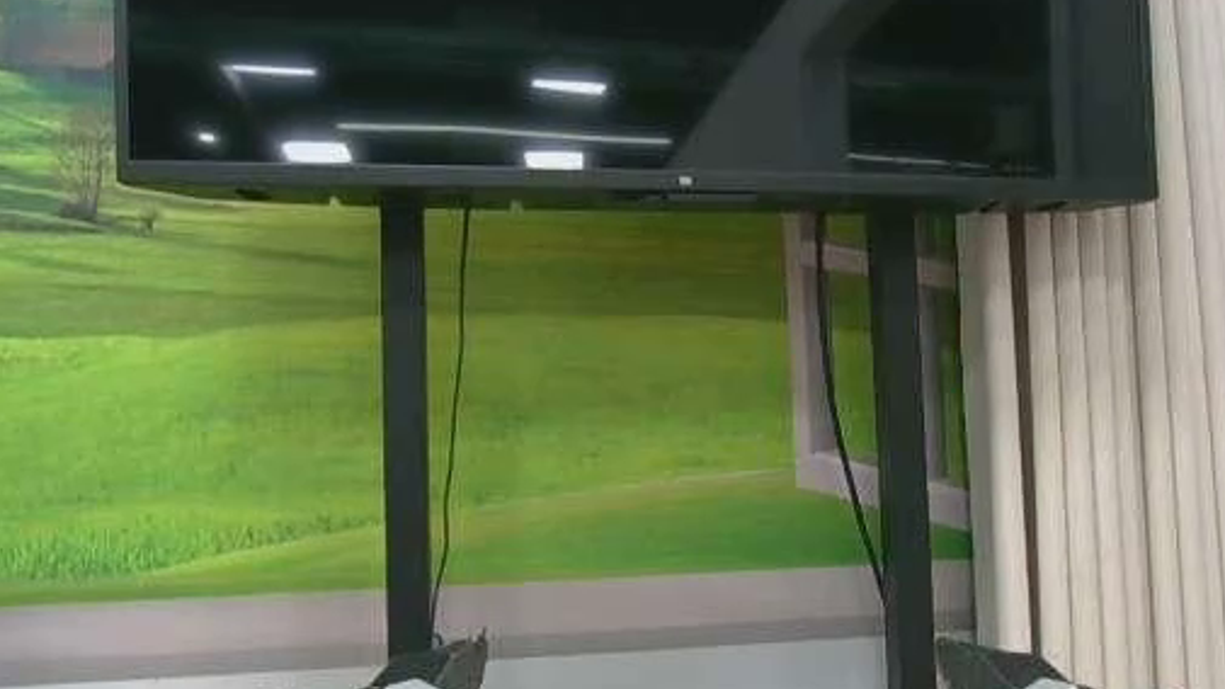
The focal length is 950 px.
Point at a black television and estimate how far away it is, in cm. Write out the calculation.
Pixel: (816, 30)
Opposite edges: (120, 29), (1146, 29)
Apparent size = 1146 − 120 = 1026 px
Real size ≈ 95.5 cm
Depth = focal length × real size ÷ apparent size = 950 × 95.5 ÷ 1026 = 88.4 cm
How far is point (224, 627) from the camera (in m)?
1.037
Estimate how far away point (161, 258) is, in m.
1.046
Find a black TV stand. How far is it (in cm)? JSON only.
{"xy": [891, 226], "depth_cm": 102.3}
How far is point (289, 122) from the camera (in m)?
0.815
